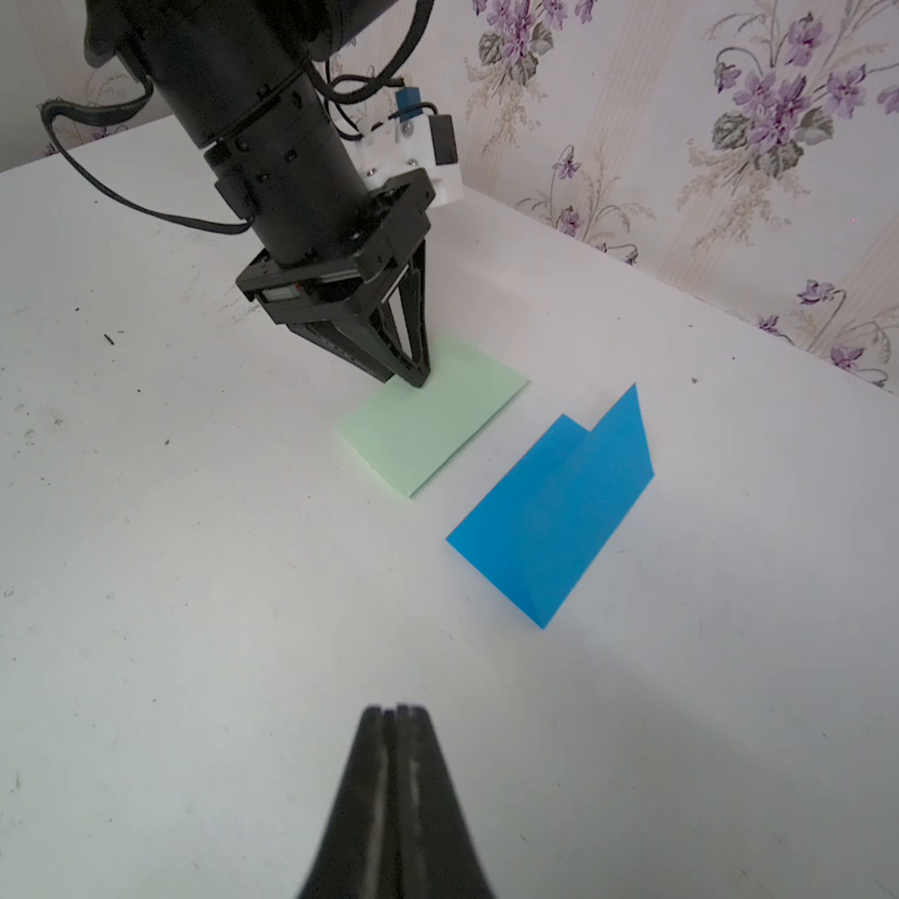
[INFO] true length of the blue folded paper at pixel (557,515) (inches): 4.7
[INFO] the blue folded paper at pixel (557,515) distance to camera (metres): 0.241
